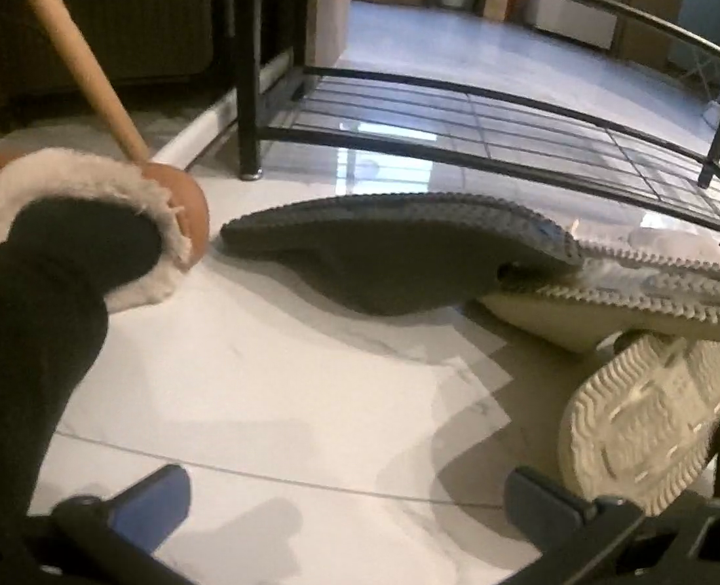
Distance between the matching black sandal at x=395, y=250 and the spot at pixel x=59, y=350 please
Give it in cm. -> 21.9
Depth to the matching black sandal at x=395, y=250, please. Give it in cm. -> 32.8
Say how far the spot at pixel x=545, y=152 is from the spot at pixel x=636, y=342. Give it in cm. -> 52.6
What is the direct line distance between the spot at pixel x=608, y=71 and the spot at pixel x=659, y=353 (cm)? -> 202.4
